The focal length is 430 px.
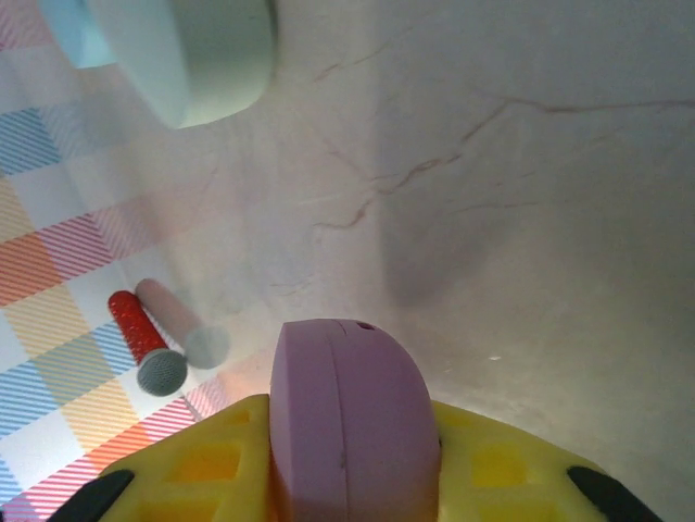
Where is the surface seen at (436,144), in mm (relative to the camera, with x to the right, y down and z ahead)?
(16, -21, 74)

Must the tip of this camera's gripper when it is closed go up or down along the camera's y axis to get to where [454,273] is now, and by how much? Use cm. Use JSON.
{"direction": "up", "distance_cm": 3.3}

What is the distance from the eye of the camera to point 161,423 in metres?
0.73

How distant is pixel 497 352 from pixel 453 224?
1.09 inches

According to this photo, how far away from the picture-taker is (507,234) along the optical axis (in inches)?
2.79

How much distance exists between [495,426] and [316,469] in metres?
0.03

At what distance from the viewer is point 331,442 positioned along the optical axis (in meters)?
0.06

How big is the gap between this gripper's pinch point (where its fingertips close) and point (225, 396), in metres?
0.31

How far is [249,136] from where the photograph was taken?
128 mm

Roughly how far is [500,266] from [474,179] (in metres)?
0.02

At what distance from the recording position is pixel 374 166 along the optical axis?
0.295 feet

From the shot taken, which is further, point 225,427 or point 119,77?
point 119,77

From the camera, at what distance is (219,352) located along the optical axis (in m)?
0.31

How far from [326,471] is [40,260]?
750mm

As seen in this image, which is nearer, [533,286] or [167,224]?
[533,286]

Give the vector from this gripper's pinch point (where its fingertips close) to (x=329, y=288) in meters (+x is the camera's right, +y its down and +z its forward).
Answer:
(-0.005, -0.027, 0.037)

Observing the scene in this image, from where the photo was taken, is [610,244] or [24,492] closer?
[610,244]

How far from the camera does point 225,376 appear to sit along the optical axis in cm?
33.2

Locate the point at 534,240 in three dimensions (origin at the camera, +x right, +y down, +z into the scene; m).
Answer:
(0.030, -0.003, 0.067)

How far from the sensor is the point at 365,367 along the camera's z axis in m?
0.07

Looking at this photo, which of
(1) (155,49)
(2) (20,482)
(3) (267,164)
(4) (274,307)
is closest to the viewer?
(1) (155,49)

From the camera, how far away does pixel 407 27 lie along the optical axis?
6.9 centimetres

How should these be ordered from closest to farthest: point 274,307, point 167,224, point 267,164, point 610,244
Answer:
point 610,244 → point 267,164 → point 274,307 → point 167,224

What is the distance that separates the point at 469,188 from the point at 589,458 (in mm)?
54

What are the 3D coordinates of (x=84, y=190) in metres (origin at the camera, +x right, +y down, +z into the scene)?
(-0.337, -0.093, 0.553)

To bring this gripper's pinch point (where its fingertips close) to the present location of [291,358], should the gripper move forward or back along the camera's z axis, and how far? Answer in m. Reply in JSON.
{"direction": "back", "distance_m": 0.020}
